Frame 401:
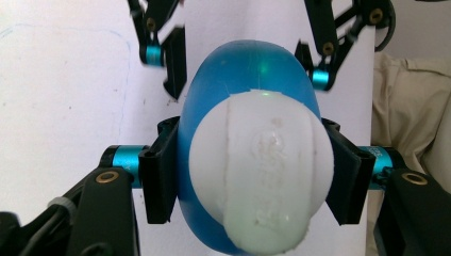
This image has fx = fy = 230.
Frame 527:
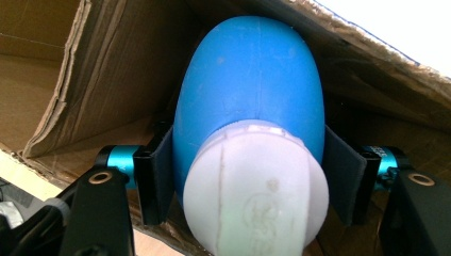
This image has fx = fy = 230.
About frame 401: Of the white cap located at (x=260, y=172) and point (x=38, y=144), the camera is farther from point (x=38, y=144).
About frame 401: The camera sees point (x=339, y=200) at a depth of 3in.
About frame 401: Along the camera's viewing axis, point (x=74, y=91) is 11in out.
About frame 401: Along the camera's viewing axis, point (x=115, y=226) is 2in out.
